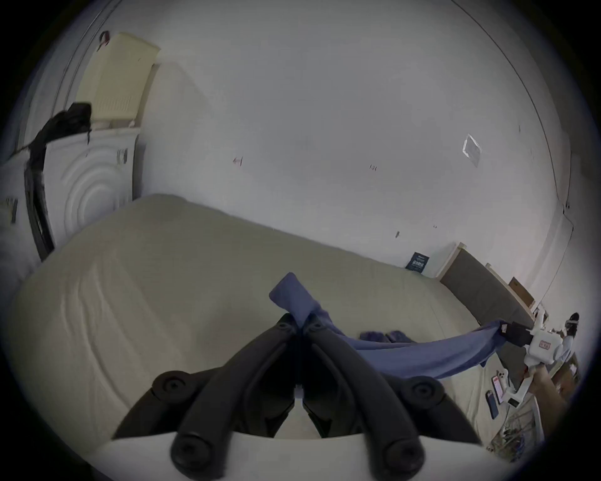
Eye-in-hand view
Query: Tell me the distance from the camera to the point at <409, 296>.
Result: 72.7 centimeters.
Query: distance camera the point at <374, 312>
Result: 55.5 centimeters.
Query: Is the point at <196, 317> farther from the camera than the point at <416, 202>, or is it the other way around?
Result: The point at <416, 202>.
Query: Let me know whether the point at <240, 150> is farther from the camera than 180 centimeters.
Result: No.
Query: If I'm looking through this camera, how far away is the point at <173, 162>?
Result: 73.3 centimeters.
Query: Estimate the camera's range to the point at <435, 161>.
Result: 77.3 centimeters.
